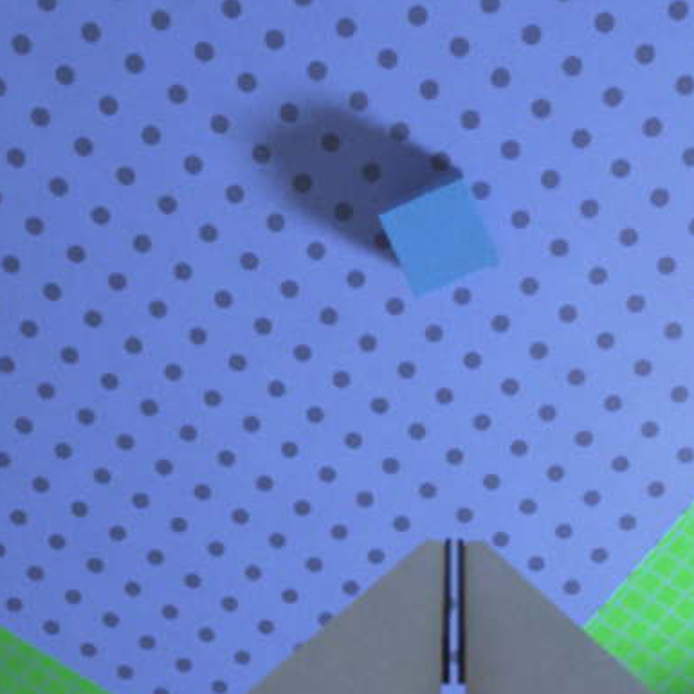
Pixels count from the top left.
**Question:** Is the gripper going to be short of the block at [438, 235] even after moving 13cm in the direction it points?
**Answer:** yes

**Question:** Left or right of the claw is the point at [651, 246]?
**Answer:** Right!

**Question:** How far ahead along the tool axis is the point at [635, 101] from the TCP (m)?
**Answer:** Roughly 0.343m ahead of the tips.

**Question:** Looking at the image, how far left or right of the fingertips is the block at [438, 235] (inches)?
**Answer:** For the block at [438, 235]: 0.4in to the left.

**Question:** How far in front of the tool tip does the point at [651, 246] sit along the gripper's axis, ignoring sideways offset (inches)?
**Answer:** The point at [651, 246] is 13.6in ahead.

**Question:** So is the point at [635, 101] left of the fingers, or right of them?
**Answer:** Right for the point at [635, 101].

